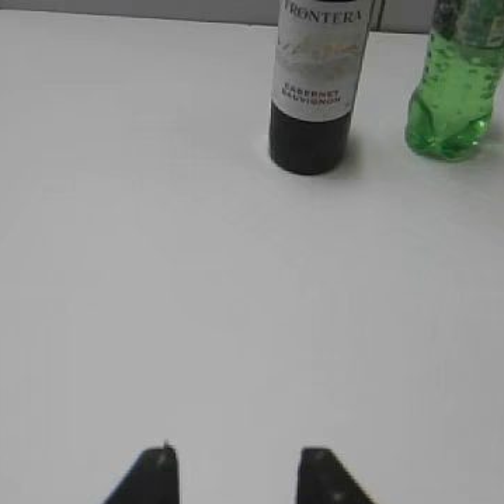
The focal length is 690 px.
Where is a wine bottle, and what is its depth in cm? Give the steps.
Position in the image: (323, 34)
Opposite edges: (274, 78), (355, 89)
Span in the image = √((355 − 274)² + (89 − 78)²) = 82 px
Physical span ≈ 5.7 cm
Depth = focal length × physical span / span in the image = 690 × 5.7 / 82 = 48.0 cm
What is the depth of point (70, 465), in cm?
37.5
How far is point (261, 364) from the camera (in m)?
0.418
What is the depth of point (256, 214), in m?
0.506
